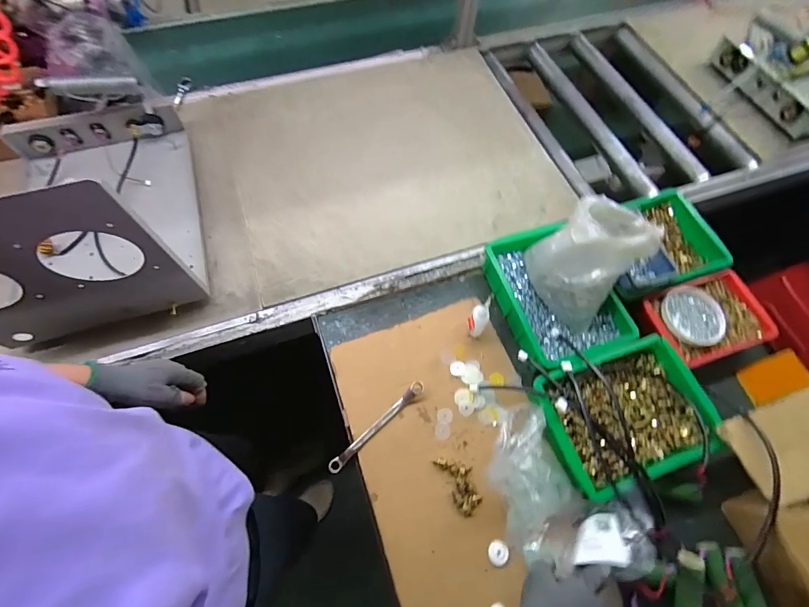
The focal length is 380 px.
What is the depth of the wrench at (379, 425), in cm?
59.1
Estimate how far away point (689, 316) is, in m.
0.65
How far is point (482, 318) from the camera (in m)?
0.62
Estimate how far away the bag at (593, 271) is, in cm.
59.8
